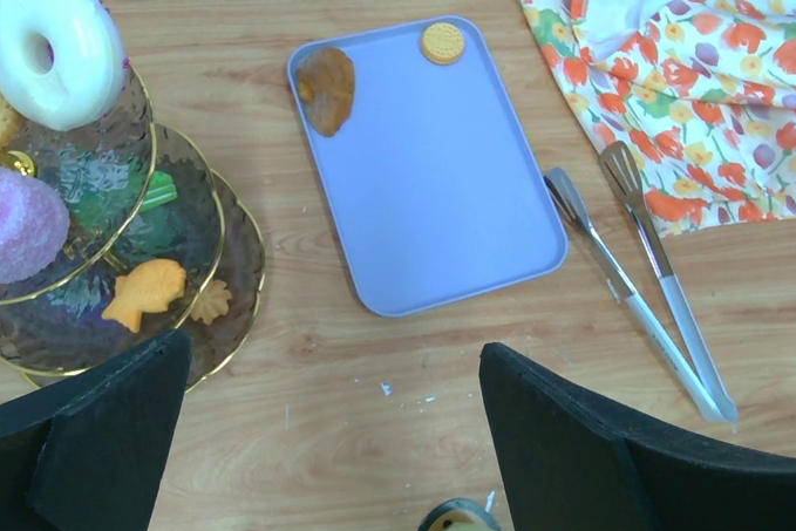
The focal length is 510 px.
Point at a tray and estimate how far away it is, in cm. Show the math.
Location: (451, 177)
Edge pixels: (323, 191), (522, 128)
Span in the image = sqrt((522 - 323)^2 + (191 - 128)^2) = 209 px
True span ≈ 22.3 cm
Distance from the camera = focal length * true span / span in the image = 510 * 22.3 / 209 = 54.4 cm
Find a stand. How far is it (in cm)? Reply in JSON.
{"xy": [182, 177], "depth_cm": 37.0}
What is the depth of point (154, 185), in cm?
35.4
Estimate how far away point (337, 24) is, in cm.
55.9
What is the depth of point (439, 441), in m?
0.459
